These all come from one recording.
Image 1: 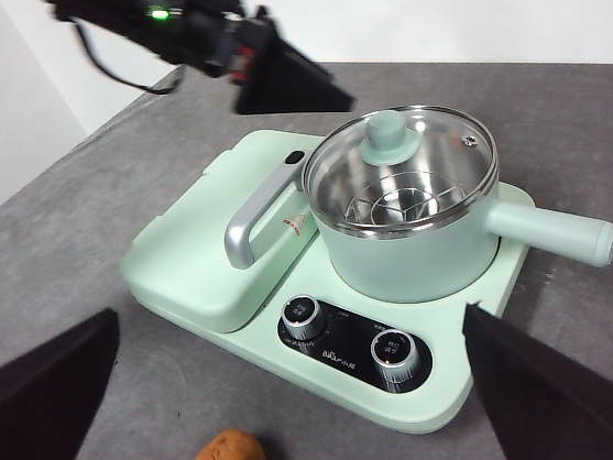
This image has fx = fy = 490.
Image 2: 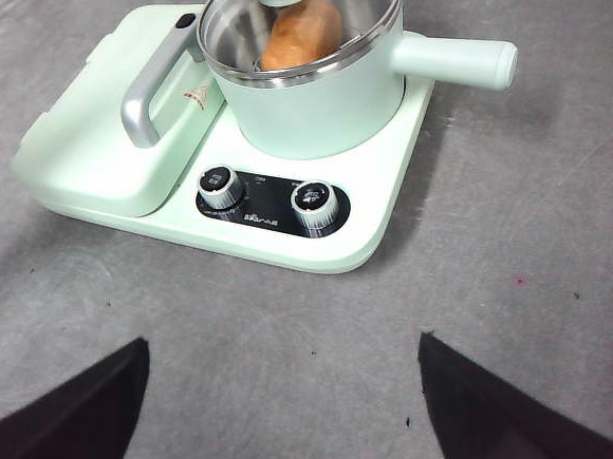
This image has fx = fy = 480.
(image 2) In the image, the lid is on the left.
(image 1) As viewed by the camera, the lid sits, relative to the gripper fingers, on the right.
